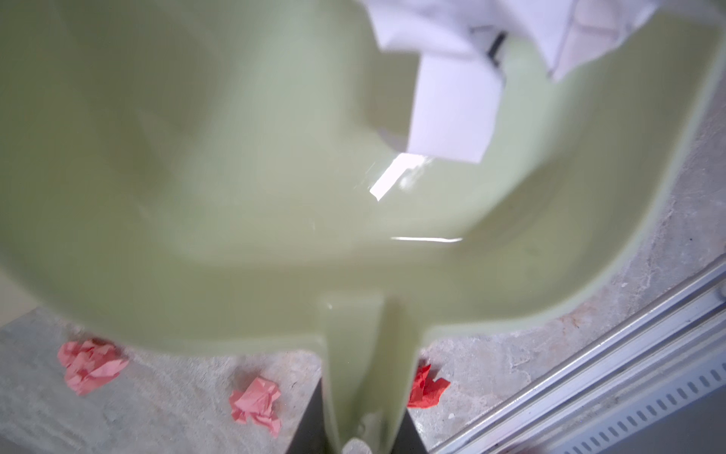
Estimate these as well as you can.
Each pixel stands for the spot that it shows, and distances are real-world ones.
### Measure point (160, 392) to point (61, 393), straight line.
Approximately 0.124 m.

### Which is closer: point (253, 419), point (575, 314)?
Point (575, 314).

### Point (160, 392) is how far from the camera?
Approximately 0.299 m.

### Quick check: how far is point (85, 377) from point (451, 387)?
Approximately 0.423 m.

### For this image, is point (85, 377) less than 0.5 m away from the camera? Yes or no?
Yes.

